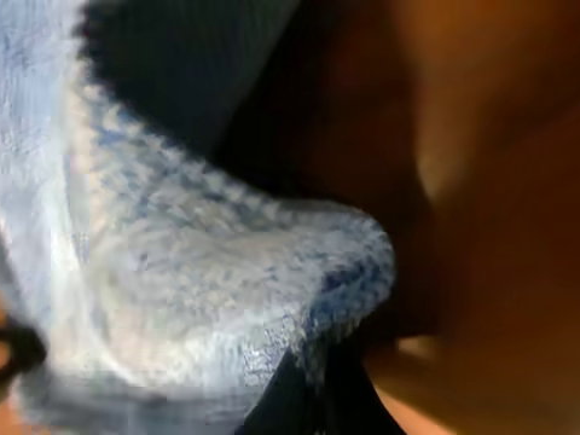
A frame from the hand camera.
| lens-to-pixel (x=265, y=158) distance | 0.10 m. |
| distance pixel (x=578, y=315) to the bunched blue cloth seen at (x=202, y=266) | 0.09 m. |
| pixel (x=544, y=250) z distance from camera | 0.06 m. |
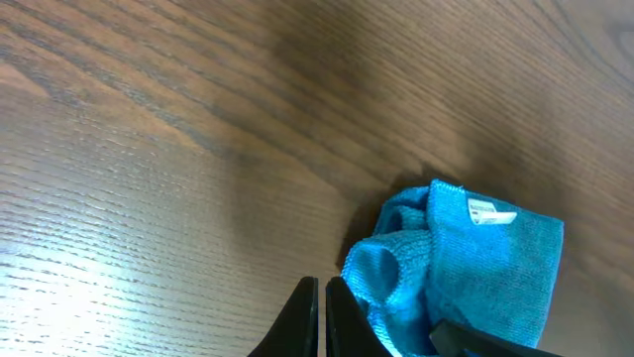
| lens-to-table seen at (x=149, y=149) distance | 0.17 m. |
| distance pixel (x=278, y=184) to the table seen at (x=149, y=149) | 0.07 m. |
| pixel (x=100, y=211) z distance from camera | 0.16 m. |
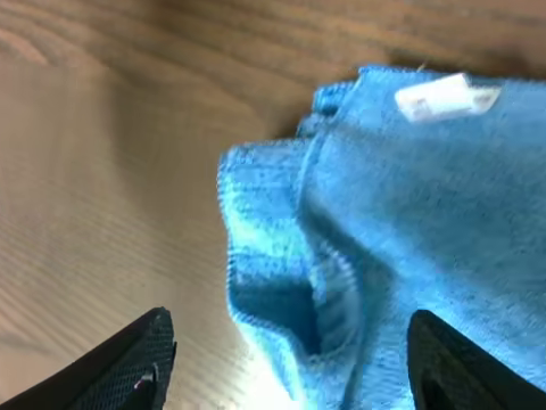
| lens-to-white tag seen at (x=448, y=99) distance | 0.12 m. |
| distance the white tag seen at (x=448, y=99) to pixel (x=114, y=85) | 0.19 m. |
| pixel (x=304, y=96) z distance from camera | 0.17 m. |
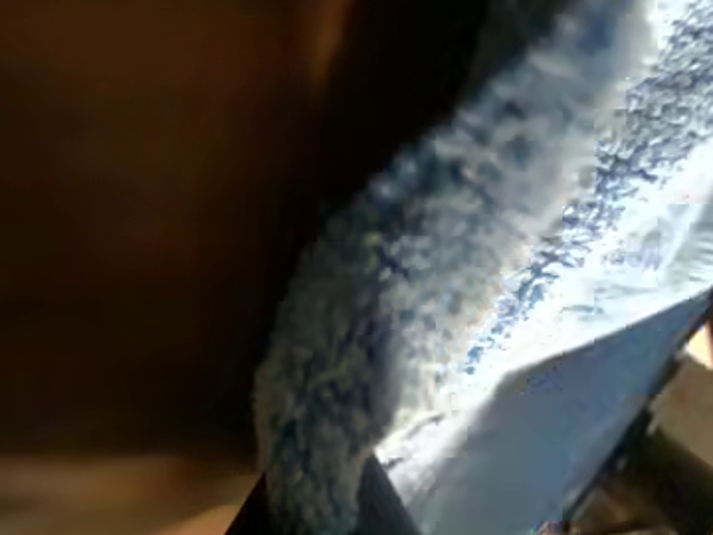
| lens-to-fuzzy blue cloth seen at (x=545, y=226) distance | 0.13 m. |
| distance the fuzzy blue cloth seen at (x=545, y=226) to pixel (x=68, y=530) | 0.10 m. |
| pixel (x=603, y=157) z distance from camera | 0.13 m. |
